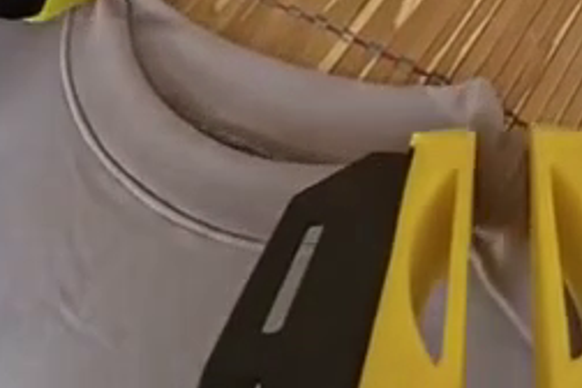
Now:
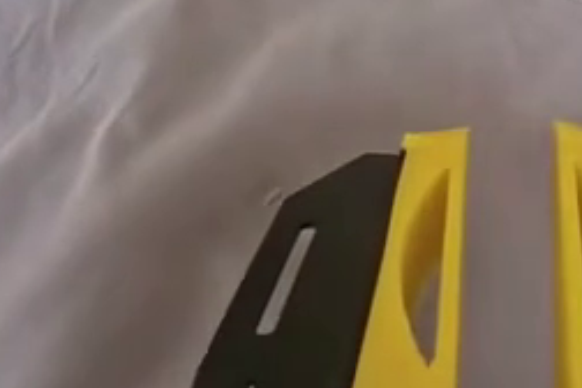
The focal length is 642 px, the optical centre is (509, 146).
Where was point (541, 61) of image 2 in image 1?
[101, 269]
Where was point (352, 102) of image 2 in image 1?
out of view
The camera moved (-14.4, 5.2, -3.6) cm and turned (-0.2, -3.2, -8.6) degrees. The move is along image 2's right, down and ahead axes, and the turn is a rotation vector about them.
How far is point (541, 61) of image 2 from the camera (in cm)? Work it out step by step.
Same point in image 1: (101, 269)
Lens distortion: too large to triangulate
Depth: about 23.5 cm
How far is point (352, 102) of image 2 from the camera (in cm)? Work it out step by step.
Same point in image 1: out of view, so can't triangulate
Depth: about 22.5 cm
